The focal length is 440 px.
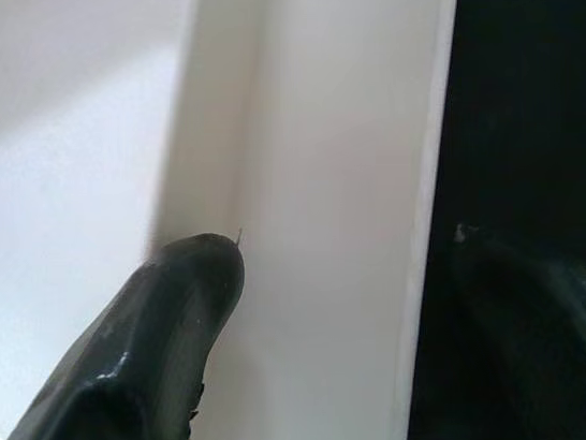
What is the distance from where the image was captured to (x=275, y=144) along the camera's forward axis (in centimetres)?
12.4

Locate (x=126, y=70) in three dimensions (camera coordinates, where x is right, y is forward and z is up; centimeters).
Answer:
(-5.2, 14.0, 4.6)

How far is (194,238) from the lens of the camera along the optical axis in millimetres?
95

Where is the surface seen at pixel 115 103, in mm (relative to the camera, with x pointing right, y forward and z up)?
(-55, 139, 36)

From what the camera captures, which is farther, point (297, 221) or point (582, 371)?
point (297, 221)

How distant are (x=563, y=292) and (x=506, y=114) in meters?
0.058

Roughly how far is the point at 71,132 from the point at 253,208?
6.9 cm

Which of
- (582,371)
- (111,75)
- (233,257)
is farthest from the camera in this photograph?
(111,75)

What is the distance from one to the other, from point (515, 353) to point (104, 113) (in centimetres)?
13.0

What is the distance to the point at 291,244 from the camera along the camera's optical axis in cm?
11.5

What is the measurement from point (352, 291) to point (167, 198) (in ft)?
0.162

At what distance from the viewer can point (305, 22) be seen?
0.130 m

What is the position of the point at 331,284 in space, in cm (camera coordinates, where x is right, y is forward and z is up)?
(1.0, 10.9, -1.6)

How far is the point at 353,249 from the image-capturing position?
110 mm

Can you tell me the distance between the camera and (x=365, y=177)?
0.115m

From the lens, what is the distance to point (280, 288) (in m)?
0.111

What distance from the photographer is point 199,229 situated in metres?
0.109

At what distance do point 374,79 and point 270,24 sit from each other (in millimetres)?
36

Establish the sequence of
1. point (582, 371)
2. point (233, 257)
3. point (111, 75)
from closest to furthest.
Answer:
point (582, 371), point (233, 257), point (111, 75)

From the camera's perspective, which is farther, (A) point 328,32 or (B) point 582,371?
(A) point 328,32

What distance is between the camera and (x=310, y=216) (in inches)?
4.58

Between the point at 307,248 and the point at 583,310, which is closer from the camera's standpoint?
the point at 583,310

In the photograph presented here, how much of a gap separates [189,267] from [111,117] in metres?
0.082
